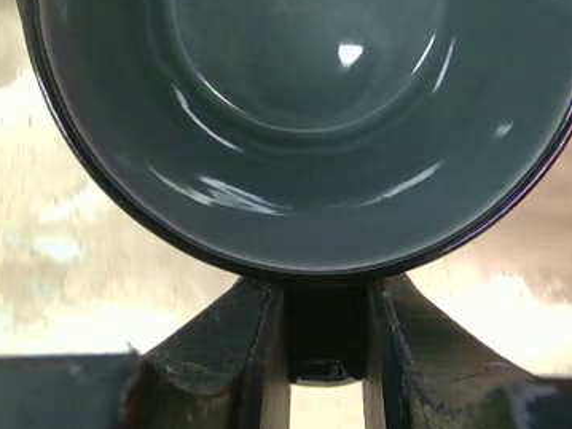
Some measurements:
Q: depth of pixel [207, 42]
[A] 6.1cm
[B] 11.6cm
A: B
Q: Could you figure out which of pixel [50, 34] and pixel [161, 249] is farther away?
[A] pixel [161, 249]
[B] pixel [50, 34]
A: A
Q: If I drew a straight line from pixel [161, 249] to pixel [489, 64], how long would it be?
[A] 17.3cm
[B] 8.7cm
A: A
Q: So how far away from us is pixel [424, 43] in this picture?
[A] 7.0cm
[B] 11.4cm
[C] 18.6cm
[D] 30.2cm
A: B
